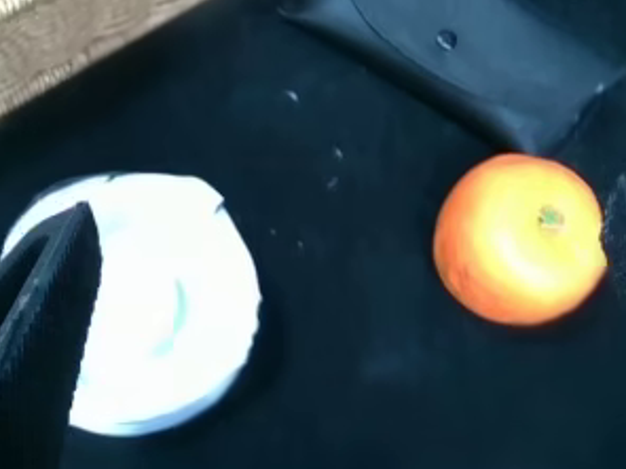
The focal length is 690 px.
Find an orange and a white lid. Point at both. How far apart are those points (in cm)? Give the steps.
Orange: at (517, 250), depth: about 28.1 cm
White lid: at (178, 294), depth: about 26.8 cm
Gap in the image plane: about 13.8 cm
Depth gap = 28.1 - 26.8 = 1.3 cm
Total distance = sqrt(gap in the image plane^2 + depth gap^2) = sqrt(13.8^2 + 1.3^2) = 13.9 cm
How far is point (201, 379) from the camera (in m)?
0.26
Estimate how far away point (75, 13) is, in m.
0.29
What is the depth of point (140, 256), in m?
0.27
